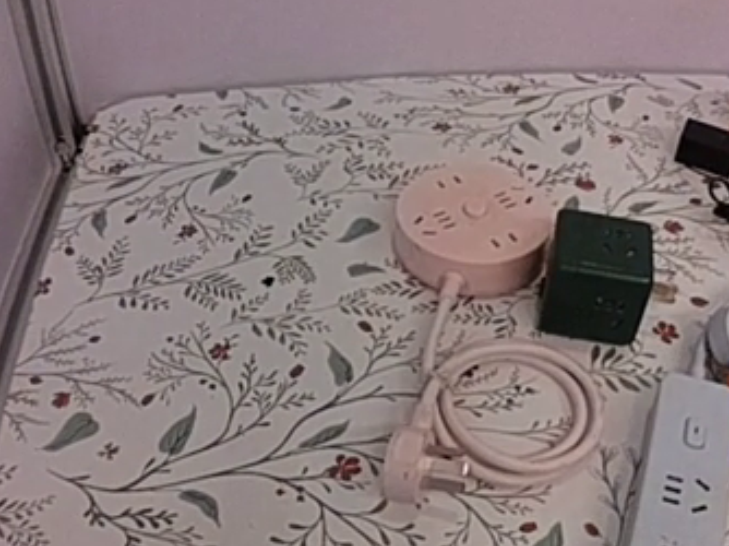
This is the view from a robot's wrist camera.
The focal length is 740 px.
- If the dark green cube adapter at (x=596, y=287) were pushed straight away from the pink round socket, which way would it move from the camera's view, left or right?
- right
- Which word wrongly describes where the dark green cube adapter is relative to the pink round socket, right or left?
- left
